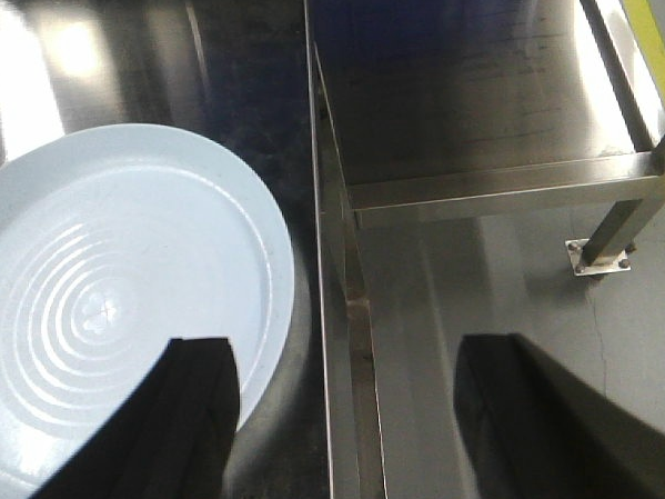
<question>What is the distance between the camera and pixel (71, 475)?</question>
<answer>7.8 cm</answer>
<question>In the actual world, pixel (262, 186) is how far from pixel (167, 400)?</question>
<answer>16.8 cm</answer>
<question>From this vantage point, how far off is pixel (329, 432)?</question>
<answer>23.3 cm</answer>
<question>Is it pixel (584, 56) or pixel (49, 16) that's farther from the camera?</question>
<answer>pixel (584, 56)</answer>
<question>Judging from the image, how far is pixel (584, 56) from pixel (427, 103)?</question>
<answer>23.6 cm</answer>
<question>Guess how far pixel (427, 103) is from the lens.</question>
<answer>80.4 cm</answer>
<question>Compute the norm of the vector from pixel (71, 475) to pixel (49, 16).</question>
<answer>36.4 cm</answer>
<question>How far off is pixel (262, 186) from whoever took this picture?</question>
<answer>25.2 cm</answer>
